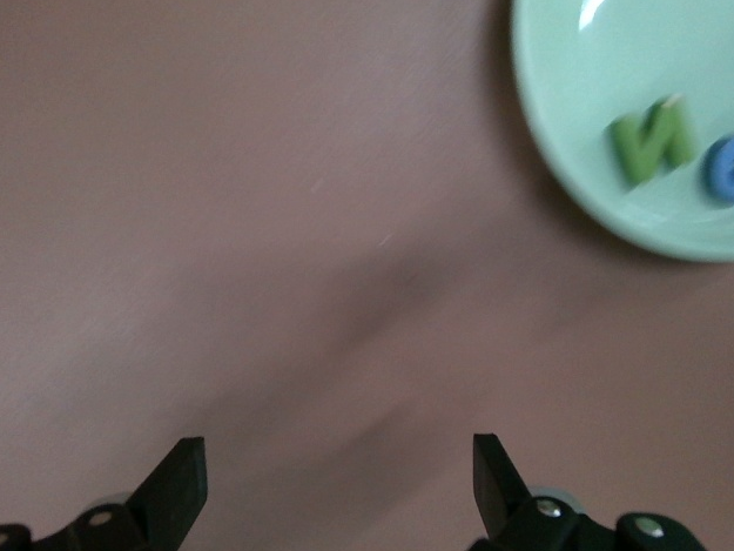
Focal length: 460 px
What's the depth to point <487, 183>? Roughly 8.4 in.
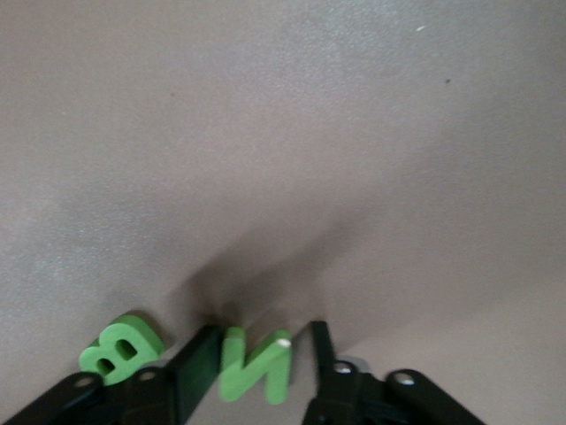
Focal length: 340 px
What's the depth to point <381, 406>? Roughly 4.0 in.
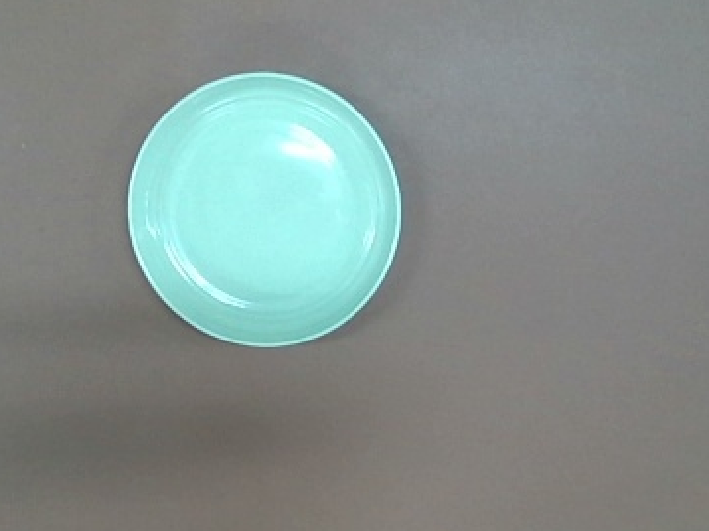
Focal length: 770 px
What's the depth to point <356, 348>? Roughly 23.5 in.
